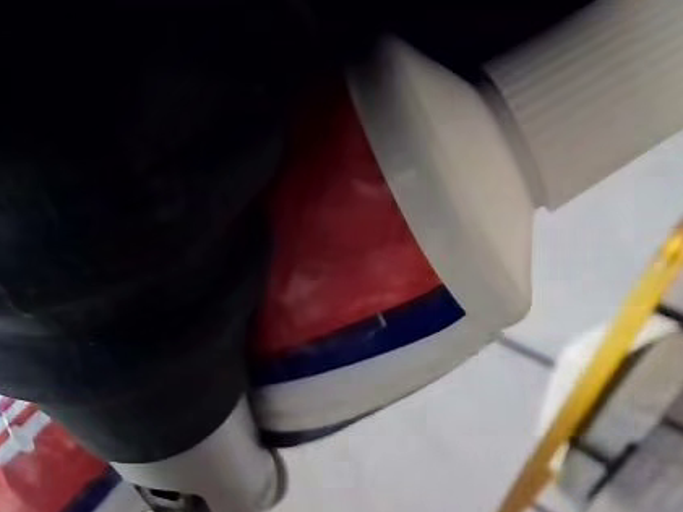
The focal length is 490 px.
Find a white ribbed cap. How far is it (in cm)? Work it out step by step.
Location: (631, 70)
Edge pixels: (574, 17), (651, 146)
Apparent span = sqrt((651 - 574)^2 + (146 - 17)^2) = 150 px
Real span: about 2.2 cm
Depth = focal length * real span / apparent span = 490 * 2.2 / 150 = 7.2 cm
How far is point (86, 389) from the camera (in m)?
0.07
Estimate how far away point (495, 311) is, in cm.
7.3
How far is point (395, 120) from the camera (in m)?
0.06
